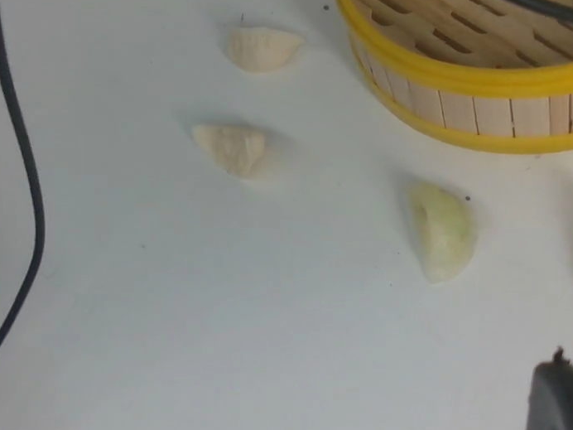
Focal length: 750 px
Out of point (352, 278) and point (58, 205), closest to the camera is point (352, 278).
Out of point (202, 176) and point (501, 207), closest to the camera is point (501, 207).
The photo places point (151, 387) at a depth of 0.426 m.
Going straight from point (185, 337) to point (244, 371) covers 0.045 m.
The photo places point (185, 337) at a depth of 0.434 m.
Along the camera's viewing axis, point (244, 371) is 0.412 m out.
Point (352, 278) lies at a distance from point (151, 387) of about 0.130 m.
